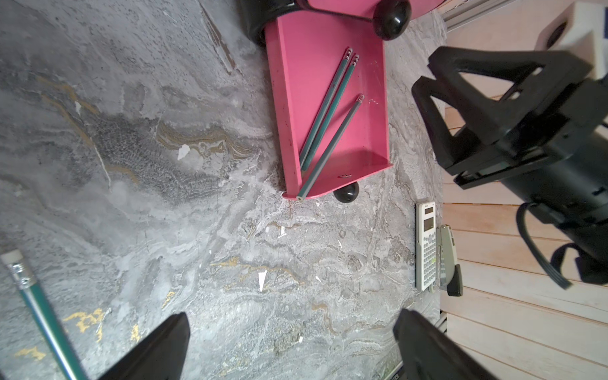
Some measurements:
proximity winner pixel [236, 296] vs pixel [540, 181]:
Pixel [540, 181]
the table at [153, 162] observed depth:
15.4 cm
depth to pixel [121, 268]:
14.1 cm
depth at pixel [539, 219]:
17.7 cm
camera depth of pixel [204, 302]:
17.9 cm
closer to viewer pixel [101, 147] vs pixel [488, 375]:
Pixel [488, 375]
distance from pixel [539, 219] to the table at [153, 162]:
28.9 cm
